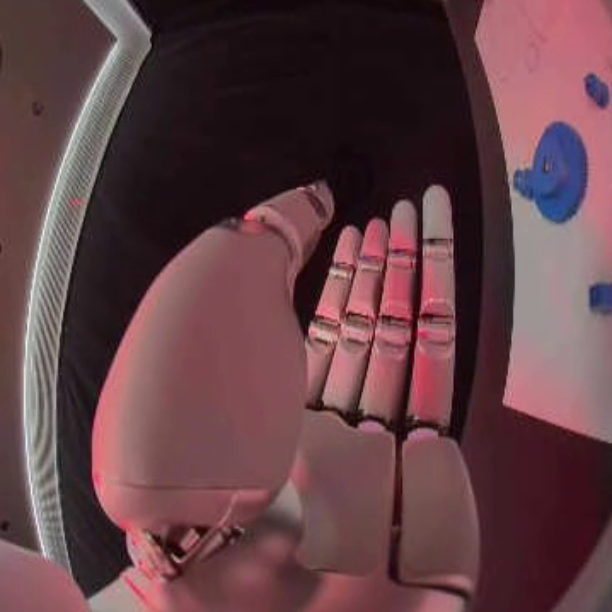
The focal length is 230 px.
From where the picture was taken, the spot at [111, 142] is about 76.3 centimeters away.
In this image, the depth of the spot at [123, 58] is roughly 69.6 centimeters.
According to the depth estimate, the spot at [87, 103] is 62.9 centimeters from the camera.
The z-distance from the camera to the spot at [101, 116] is 70.8 centimeters.
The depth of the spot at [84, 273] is 72.3 centimeters.
